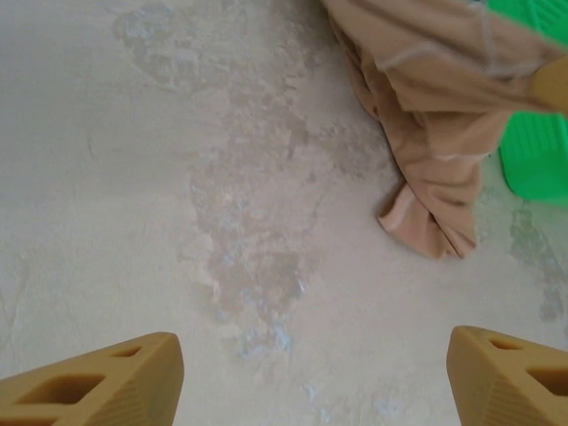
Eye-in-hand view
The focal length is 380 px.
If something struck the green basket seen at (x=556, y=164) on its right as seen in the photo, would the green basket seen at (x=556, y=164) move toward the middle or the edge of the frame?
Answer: The middle
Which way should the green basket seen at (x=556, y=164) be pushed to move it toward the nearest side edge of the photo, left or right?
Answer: Right
